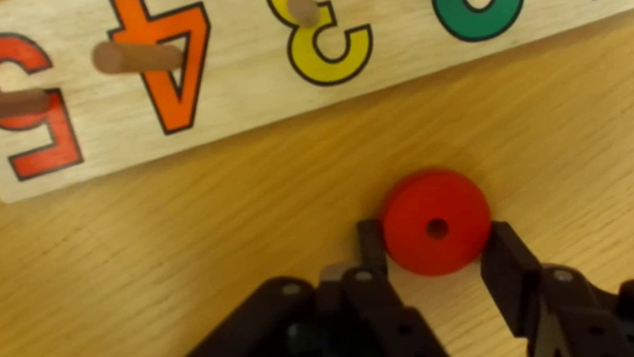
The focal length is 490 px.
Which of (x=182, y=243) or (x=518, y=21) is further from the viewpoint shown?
(x=182, y=243)

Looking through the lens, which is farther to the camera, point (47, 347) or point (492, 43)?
point (47, 347)

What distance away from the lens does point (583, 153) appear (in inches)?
6.40

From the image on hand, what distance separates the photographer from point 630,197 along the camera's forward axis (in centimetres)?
16.7

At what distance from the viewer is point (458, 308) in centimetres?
17.9

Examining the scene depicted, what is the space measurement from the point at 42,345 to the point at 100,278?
36 millimetres

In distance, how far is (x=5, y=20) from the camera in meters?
0.142

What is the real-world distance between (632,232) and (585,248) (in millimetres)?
18

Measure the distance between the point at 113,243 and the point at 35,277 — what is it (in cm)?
3.1

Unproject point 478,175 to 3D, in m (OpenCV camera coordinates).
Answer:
(0.055, -0.001, 0.165)

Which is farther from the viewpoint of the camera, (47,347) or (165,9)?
(47,347)

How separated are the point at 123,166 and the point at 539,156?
13.5 cm

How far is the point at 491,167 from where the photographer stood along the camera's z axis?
164mm

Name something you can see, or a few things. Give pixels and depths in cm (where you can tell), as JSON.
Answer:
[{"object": "peg board", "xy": [237, 43], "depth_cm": 14.2}, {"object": "orange ring", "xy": [416, 224]}]

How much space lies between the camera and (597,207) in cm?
16.8

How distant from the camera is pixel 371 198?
0.167 m

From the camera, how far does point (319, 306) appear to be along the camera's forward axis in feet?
0.395

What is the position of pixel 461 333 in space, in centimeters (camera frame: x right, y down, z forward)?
(5.5, 5.9, 18.2)
